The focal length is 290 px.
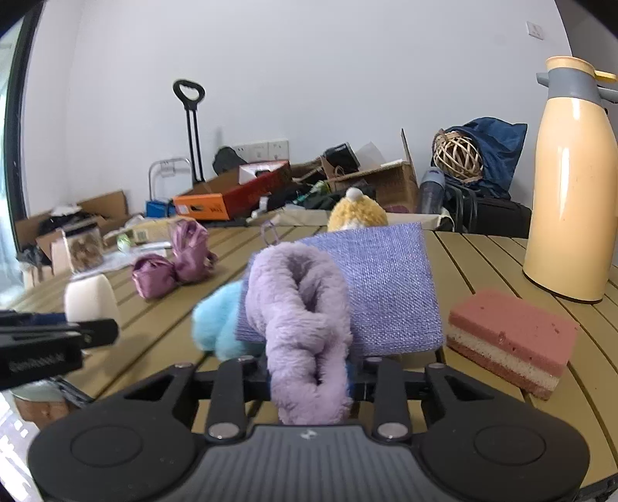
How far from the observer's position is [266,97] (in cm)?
104.0

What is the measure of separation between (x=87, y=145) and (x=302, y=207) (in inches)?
65.20

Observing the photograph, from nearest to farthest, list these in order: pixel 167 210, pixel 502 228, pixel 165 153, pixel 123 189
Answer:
pixel 502 228
pixel 167 210
pixel 165 153
pixel 123 189

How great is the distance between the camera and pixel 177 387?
0.073 m

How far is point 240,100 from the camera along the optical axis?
1.063 m

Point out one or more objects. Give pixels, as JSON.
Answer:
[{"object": "fluffy lilac band", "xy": [301, 309]}]

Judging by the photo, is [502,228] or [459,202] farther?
[502,228]

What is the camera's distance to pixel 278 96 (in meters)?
1.030

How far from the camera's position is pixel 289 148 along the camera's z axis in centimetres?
111.2

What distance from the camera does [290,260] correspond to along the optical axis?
13.3cm

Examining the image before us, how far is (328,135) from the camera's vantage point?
105.8 cm

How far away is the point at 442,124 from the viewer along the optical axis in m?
0.932

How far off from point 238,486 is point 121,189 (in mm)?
1781

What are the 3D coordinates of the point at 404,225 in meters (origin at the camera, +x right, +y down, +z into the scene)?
(0.073, -0.041, 0.213)

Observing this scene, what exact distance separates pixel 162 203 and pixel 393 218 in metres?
1.071

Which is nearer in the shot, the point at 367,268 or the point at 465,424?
the point at 465,424

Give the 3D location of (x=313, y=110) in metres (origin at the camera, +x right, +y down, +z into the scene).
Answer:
(0.008, -0.683, 1.030)

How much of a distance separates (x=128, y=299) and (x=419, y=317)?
13.43 inches
